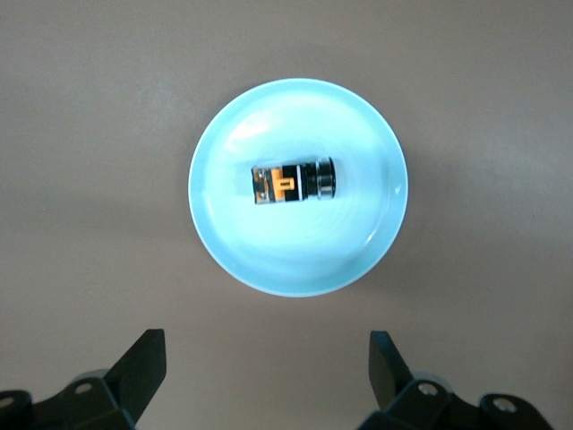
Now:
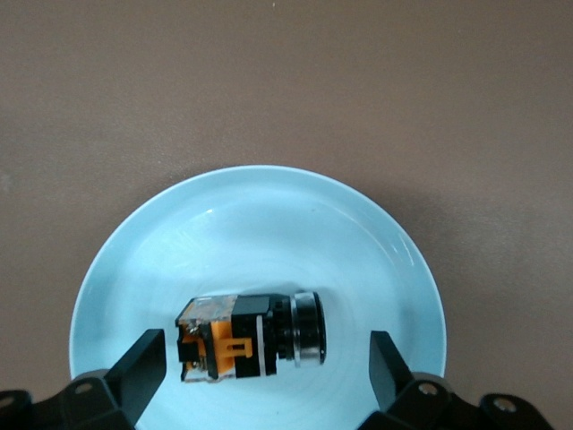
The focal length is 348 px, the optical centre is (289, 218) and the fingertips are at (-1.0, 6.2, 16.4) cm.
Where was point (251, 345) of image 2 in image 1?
[293, 182]
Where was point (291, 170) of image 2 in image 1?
[313, 81]
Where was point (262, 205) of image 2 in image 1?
[296, 105]
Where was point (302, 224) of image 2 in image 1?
[320, 117]
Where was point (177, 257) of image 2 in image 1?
[245, 139]
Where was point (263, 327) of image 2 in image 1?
[300, 172]
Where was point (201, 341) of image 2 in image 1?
[266, 181]
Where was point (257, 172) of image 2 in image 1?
[292, 83]
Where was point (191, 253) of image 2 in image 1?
[253, 136]
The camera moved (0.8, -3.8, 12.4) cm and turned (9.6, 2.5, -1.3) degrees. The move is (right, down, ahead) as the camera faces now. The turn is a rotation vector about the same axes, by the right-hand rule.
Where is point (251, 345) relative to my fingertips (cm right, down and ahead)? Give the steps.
In image 1: (293, 182)
Lens distortion: small
Without the rotation = (293, 182) rotated by (-9.6, -2.5, 1.3) degrees = (278, 240)
Disparity in y = 240 − 345 = -105 px
Pixels from centre = 240 − 218 = 22 px
Depth = (focal length × move down − pixels from centre × move ahead) / disparity = (348 × (-3.8) − 22 × 12.4) / (-105) = (-1322.4 − 272.8) / (-105) = -1595.2 / (-105) = 15.2 cm
Right of the camera = (x − centre x) × depth / focal length = (251 − 289) × 15.2 / 348 = -1.7 cm
Down from the camera = (y − centre y) × depth / focal length = (345 − 218) × 15.2 / 348 = 5.5 cm
Offset = (right, down, depth) − fingertips = (-1.7, 5.5, 15.2) − (-1.0, 6.2, 16.4) = (-0.7, -0.7, -1.2) cm
Between the fingers? yes
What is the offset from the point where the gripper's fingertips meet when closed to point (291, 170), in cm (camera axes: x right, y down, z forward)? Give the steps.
In image 1: (313, 81)
Lens distortion: small
Without the rotation = (313, 81) rotated by (-9.6, -2.5, 1.3) degrees = (299, 145)
Disparity in y = 145 − 170 = -25 px
Pixels from centre = 145 − 218 = -73 px
Depth = (focal length × move down − pixels from centre × move ahead) / disparity = (348 × (-3.8) − (-73) × 12.4) / (-25) = (-1322.4 − (-905.2)) / (-25) = -417.2 / (-25) = 16.7 cm
Right of the camera = (x − centre x) × depth / focal length = (291 − 289) × 16.7 / 348 = 0.1 cm
Down from the camera = (y − centre y) × depth / focal length = (170 − 218) × 16.7 / 348 = -2.3 cm
Offset = (right, down, depth) − fingertips = (0.1, -2.3, 16.7) − (-1.0, 6.2, 16.4) = (1.1, -8.5, 0.3) cm
Between the fingers? no
